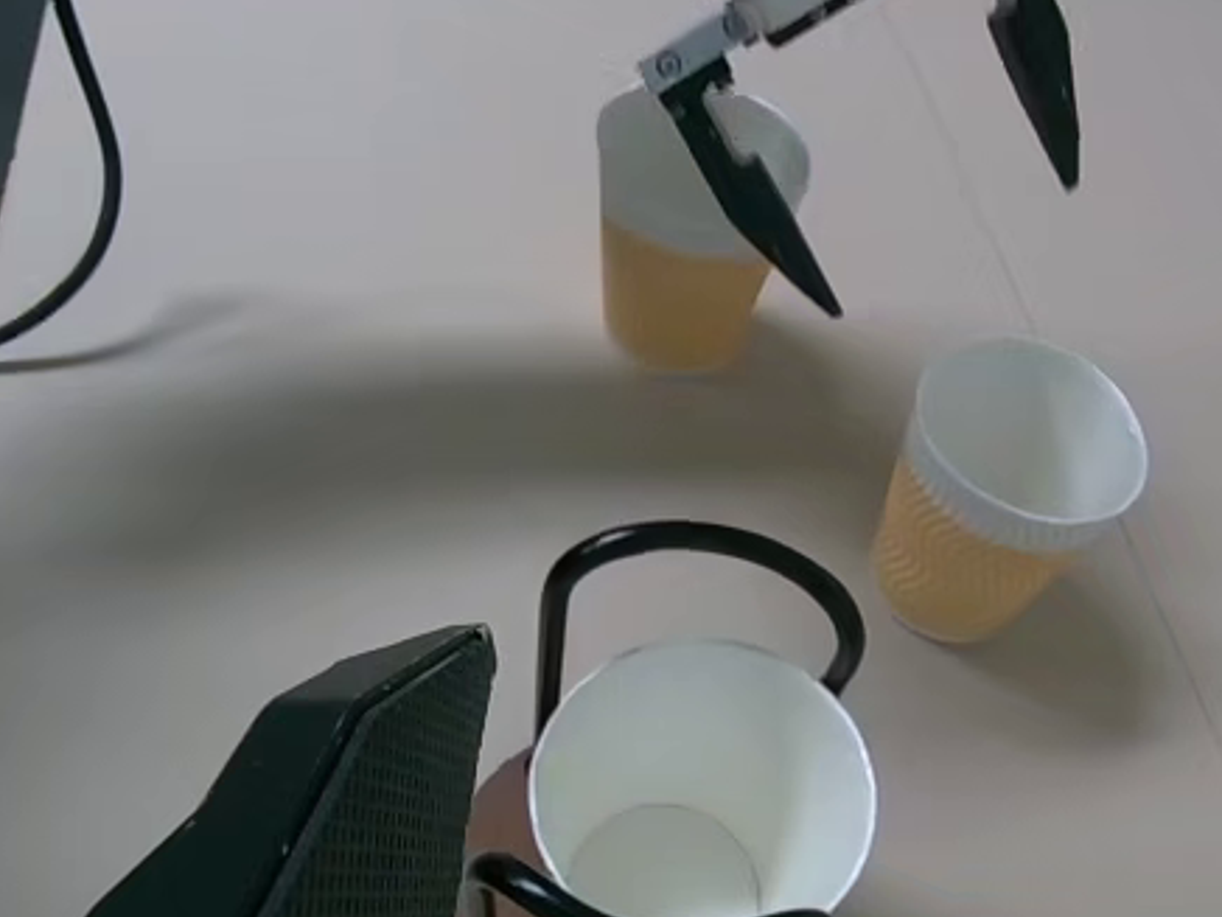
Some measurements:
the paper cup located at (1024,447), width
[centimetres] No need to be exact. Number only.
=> 7
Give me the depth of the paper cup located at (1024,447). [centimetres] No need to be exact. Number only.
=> 36
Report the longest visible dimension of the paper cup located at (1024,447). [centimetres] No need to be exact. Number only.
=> 10
